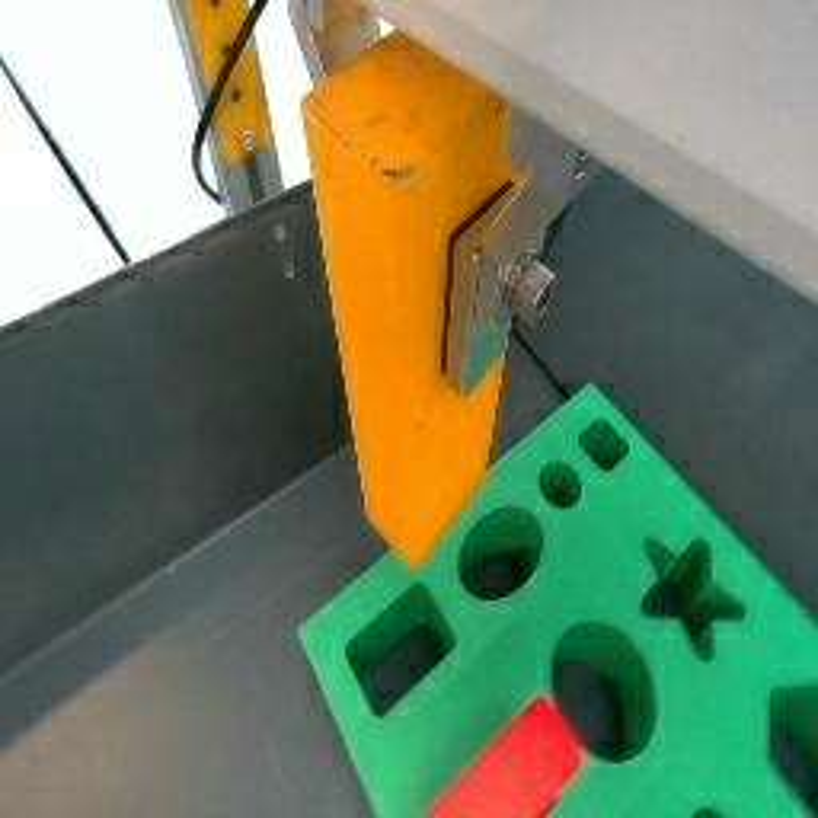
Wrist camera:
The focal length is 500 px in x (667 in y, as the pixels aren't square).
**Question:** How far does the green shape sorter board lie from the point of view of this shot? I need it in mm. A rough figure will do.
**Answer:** 288 mm

